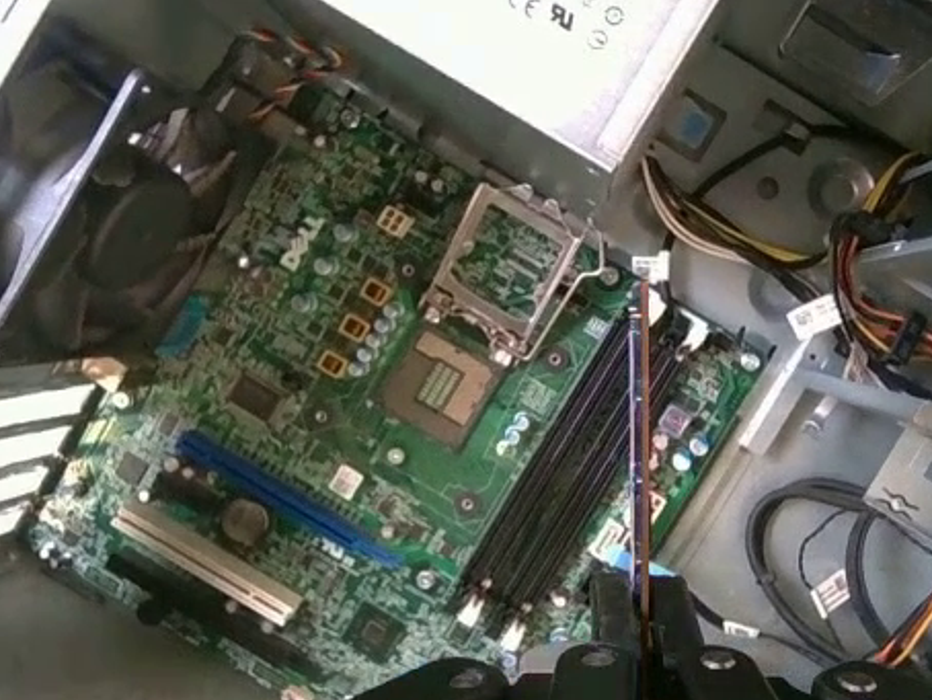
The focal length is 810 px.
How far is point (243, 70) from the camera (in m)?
0.292
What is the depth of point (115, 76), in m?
0.219
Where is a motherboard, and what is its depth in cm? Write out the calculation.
Position in the image: (358, 483)
Opposite edges: (256, 678), (518, 189)
Size in pixels = √((518 - 256)² + (678 - 189)²) = 555 px
Actual size ≈ 24.6 cm
Distance = focal length · actual size / size in pixels = 810 · 24.6 / 555 = 35.9 cm
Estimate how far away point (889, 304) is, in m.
0.350
